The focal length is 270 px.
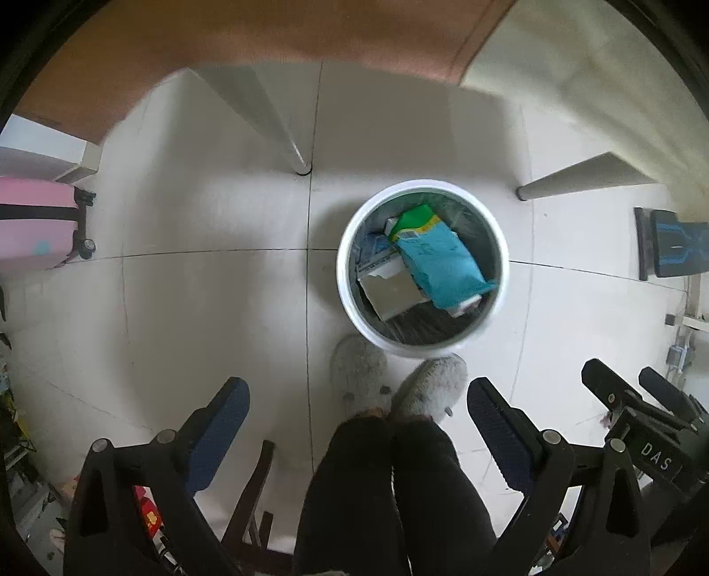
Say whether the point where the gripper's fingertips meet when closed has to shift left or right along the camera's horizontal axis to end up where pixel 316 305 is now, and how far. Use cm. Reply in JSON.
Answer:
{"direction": "left", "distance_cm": 9.4}

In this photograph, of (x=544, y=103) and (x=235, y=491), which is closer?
(x=544, y=103)

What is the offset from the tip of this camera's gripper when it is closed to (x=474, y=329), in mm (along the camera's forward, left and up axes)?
(228, -165, -5)

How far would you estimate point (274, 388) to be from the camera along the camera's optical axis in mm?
644

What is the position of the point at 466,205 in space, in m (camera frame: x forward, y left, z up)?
(0.339, -0.150, 0.131)

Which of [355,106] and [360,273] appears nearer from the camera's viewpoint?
[360,273]

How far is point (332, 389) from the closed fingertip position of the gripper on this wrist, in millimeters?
551

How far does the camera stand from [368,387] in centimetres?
57.5

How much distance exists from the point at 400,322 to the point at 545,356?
0.552 meters

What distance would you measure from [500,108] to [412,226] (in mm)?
557

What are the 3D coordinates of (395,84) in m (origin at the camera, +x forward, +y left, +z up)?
(0.532, -0.096, 0.556)

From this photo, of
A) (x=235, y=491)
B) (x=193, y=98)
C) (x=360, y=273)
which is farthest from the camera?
(x=235, y=491)

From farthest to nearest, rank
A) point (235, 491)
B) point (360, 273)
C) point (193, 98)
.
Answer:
point (235, 491) → point (193, 98) → point (360, 273)

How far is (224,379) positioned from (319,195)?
1.709 feet

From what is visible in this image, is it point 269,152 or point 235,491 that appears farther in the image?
point 235,491

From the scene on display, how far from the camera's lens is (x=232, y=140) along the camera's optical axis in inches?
21.44

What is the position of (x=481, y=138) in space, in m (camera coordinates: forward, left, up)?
(0.559, -0.318, 0.417)

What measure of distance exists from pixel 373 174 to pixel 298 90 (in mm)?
316

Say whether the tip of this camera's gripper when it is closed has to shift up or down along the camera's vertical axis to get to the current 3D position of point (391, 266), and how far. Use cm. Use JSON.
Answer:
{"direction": "up", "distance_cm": 8.3}

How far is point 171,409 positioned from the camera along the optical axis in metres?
0.646

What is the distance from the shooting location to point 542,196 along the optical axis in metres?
0.503

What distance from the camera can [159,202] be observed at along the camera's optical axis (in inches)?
21.99

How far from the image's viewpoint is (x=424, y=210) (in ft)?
1.255

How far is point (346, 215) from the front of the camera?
0.585 m

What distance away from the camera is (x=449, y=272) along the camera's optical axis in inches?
13.05

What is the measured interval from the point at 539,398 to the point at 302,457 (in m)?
0.748

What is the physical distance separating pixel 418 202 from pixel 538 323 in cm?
53.3
